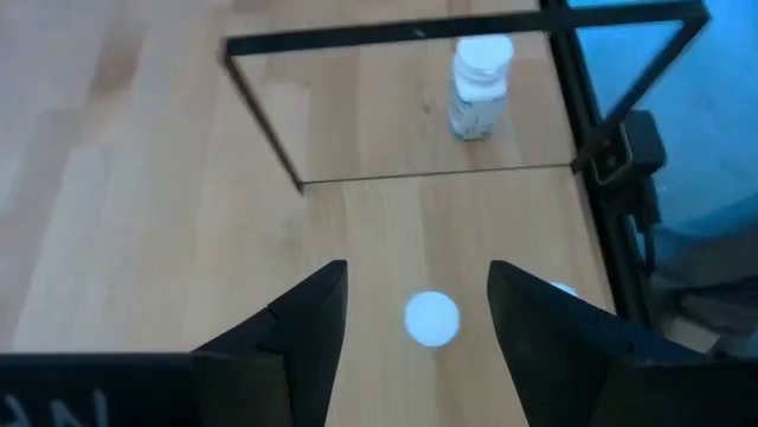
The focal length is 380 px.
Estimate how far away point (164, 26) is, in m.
0.421
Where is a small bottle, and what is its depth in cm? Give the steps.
Position in the image: (482, 57)
Opposite edges: (450, 83), (506, 90)
Apparent size = √((506 - 450)² + (90 - 83)²) = 56 px
True size ≈ 4.4 cm
Distance from the camera = focal length · true size / apparent size = 380 · 4.4 / 56 = 29.9 cm
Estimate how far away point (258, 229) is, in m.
0.326
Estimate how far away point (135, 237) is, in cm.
32.9
